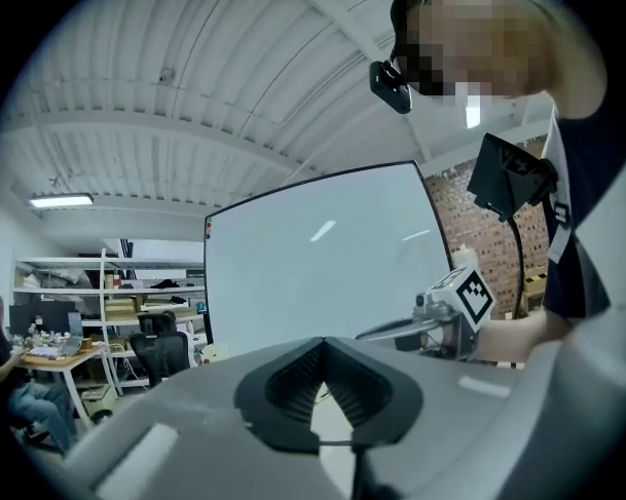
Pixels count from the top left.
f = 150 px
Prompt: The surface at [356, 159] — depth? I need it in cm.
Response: The camera is 197.8 cm from the surface at [356, 159].

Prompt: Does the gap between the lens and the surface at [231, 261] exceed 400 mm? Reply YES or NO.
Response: YES

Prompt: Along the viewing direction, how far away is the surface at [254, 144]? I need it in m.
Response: 1.493 m or so.

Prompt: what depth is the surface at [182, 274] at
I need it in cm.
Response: It's roughly 300.4 cm from the lens.

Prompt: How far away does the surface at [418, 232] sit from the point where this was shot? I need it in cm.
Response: Somewhere near 53.4 cm.

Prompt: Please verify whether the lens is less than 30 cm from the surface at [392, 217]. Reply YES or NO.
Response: NO

